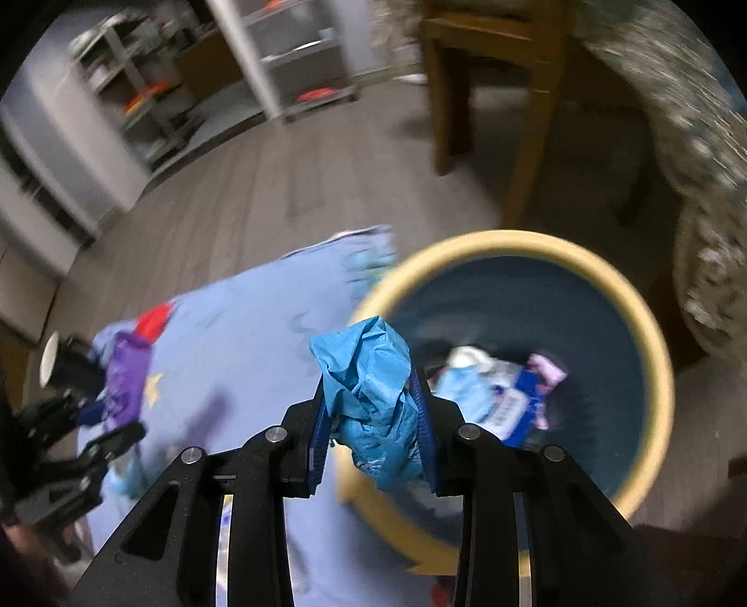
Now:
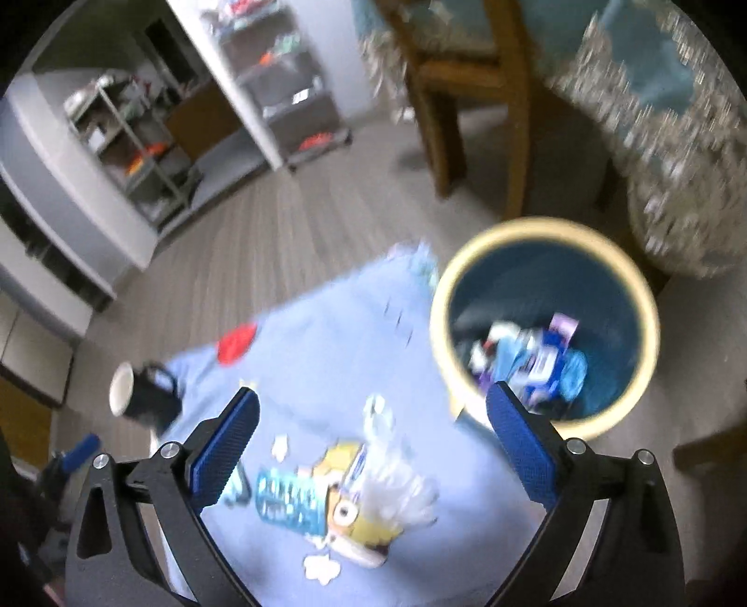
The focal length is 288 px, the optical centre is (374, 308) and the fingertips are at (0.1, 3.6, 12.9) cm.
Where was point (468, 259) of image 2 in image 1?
[427, 265]
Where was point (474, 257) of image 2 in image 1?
[437, 263]
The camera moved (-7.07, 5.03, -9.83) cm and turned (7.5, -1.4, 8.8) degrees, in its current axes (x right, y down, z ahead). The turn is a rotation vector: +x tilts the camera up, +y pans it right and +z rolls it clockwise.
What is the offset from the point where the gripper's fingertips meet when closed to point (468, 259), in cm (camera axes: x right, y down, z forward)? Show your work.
Same point in image 1: (427, 265)
Lens distortion: too large to triangulate
Estimated depth ~ 32.4 cm
Right of the camera ~ 11.1 cm
Down from the camera ~ -5.7 cm
Offset = (right, down, depth) - fingertips = (11.1, -5.7, 32.4) - (0.1, 3.6, 12.9) = (11.0, -9.3, 19.5) cm
Between the fingers? no
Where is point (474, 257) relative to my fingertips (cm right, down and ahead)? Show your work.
Same point in image 1: (437, 263)
Lens distortion: too large to triangulate
Estimated depth ~ 32.6 cm
Right of the camera ~ 12.0 cm
Down from the camera ~ -6.1 cm
Offset = (right, down, depth) - fingertips = (12.0, -6.1, 32.6) - (0.1, 3.6, 12.9) = (11.9, -9.7, 19.7) cm
Between the fingers? no
